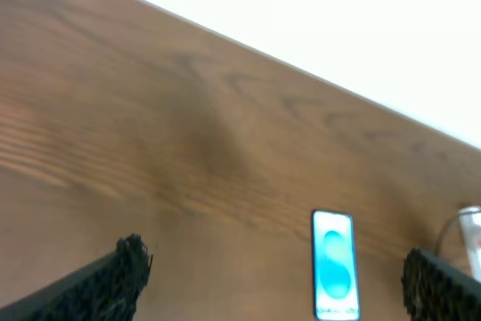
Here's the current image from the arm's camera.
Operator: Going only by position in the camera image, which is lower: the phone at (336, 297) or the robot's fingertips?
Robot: The phone at (336, 297)
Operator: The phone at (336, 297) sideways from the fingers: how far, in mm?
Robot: Right by 89 mm
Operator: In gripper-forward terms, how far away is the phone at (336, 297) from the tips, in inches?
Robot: 8.7 in
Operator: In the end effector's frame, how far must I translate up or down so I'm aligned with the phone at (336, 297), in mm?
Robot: Down by 294 mm
